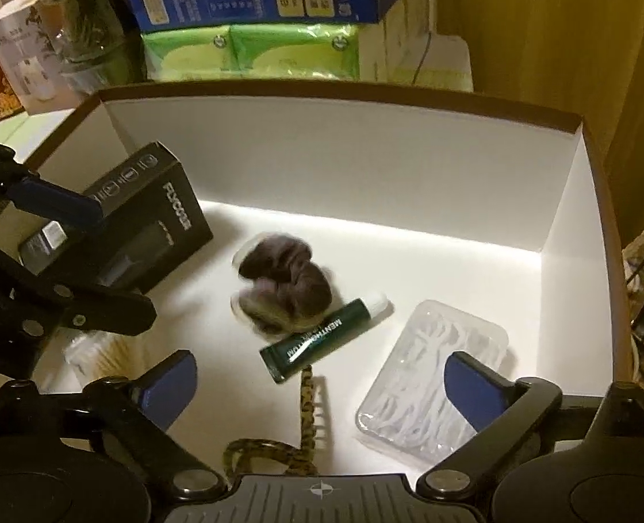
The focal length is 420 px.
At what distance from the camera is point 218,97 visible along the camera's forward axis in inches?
10.06

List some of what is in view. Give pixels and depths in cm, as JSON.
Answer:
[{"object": "white box", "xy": [560, 195], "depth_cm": 22.8}]

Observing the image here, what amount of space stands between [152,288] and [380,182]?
7.05 inches

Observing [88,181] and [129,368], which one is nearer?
[129,368]

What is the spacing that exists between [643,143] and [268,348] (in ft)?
2.173

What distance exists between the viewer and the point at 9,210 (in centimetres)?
22.7

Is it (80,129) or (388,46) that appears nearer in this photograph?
(80,129)

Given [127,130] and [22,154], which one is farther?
[22,154]

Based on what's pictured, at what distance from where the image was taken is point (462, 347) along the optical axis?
0.702 feet

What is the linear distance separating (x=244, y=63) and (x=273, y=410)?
1.053 ft

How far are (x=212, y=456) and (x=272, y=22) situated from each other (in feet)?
1.157

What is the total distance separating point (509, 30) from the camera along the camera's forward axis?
467 millimetres

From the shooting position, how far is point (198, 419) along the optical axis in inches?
9.25

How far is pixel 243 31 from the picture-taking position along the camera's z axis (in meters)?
0.359

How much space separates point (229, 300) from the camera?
28.5 cm

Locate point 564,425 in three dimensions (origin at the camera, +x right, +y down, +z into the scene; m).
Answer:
(0.054, 0.036, 0.079)

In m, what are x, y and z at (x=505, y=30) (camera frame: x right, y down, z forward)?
(0.242, -0.302, 0.469)

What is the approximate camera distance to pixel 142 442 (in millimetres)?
68
